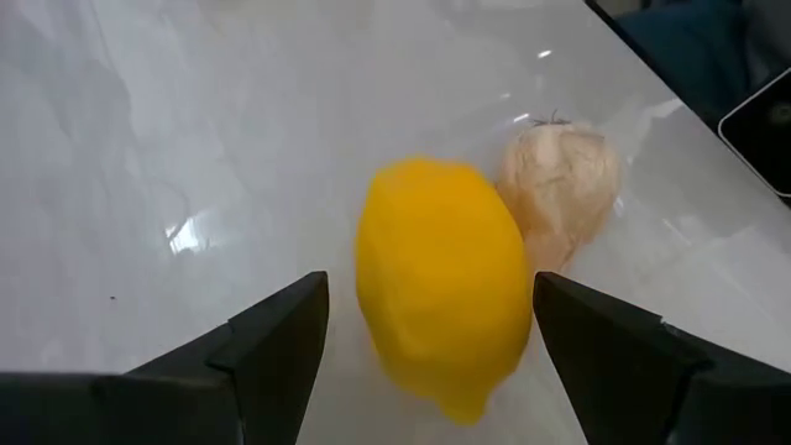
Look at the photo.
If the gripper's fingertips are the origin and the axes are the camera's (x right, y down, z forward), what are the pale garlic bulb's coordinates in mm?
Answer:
(34, -28, -1)
